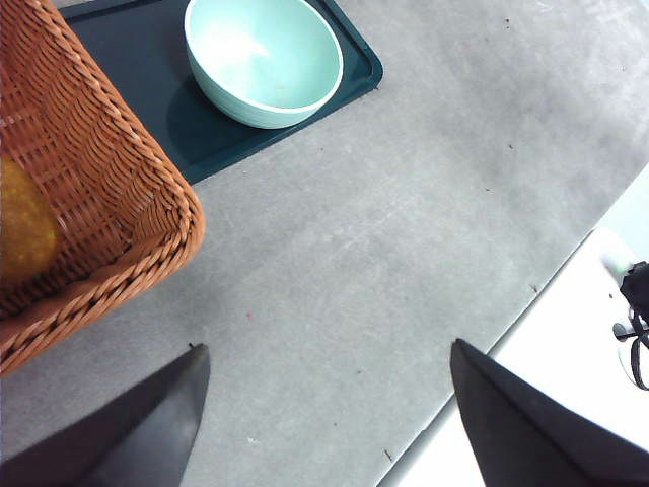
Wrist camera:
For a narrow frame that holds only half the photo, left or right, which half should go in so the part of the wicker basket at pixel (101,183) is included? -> left
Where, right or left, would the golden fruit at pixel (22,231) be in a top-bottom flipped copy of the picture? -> left
